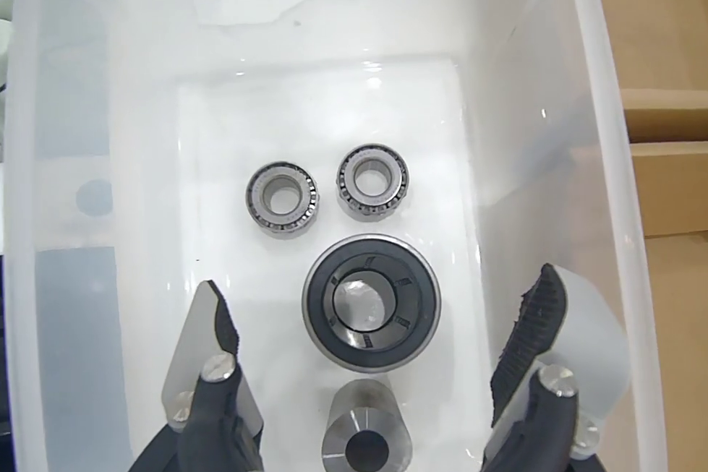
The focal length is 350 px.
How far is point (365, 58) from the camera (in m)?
0.203
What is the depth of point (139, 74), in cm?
19.7
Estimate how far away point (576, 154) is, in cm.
11.8
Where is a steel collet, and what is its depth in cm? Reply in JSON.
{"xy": [367, 446], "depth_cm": 14.1}
